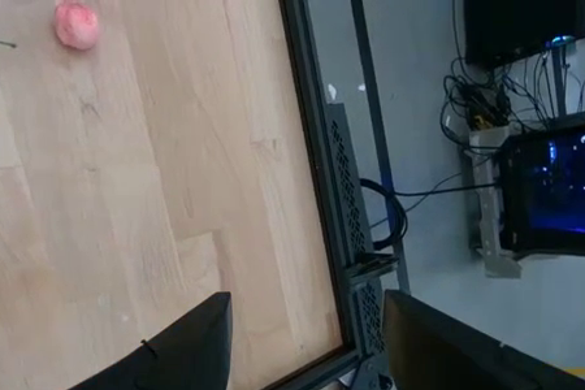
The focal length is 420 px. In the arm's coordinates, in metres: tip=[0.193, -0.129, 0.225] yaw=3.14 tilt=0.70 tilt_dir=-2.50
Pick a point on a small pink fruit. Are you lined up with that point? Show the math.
Small pink fruit: at (74, 21)
Spot straight below the gripper: (94, 271)
Gap right in the picture ≈ -0.022 m
Gap up in the picture ≈ 0.169 m
Picture right, in the arm's axes = (cos(yaw), sin(yaw)) = (cos(3.14), sin(3.14)) = (-1.000, 0.002)
Picture up, in the arm's axes = (-sin(yaw), cos(yaw)) = (-0.002, -1.000)
Move = gap right · picture right + gap up · picture up = -0.022 · (-1.000, 0.002) + 0.169 · (-0.002, -1.000) = (0.022, -0.169) m
Target = tip + move = (0.193, -0.129) + (0.022, -0.169) = (0.215, -0.298) m
Distance to move = √(0.022² + (-0.169)²) = 0.170 m
Lined up (within 0.02 m)? 0.170 ≥ 0.02, so no
